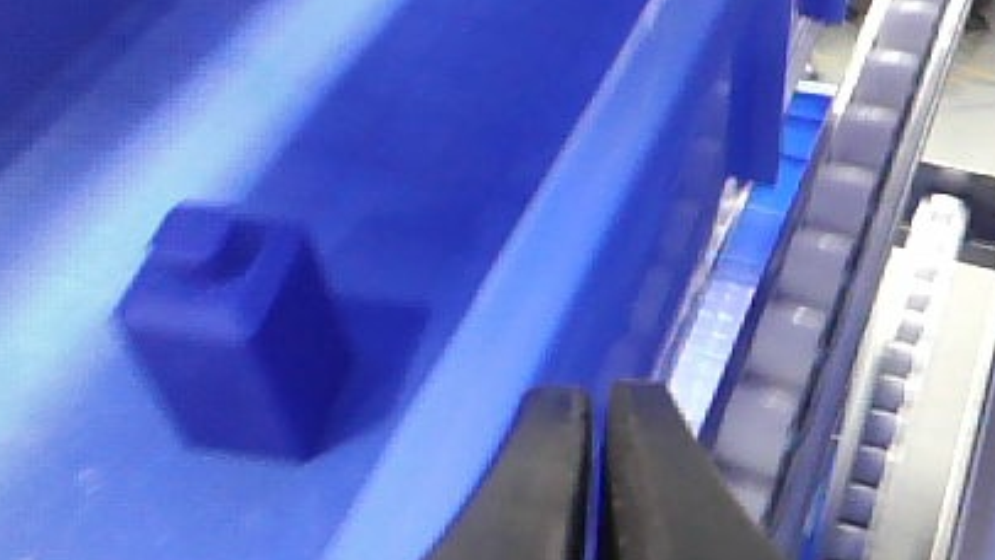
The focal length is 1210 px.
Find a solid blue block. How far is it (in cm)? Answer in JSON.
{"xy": [224, 310], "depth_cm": 34.1}
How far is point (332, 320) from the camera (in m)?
0.384
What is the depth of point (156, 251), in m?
0.349
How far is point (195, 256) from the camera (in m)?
0.342
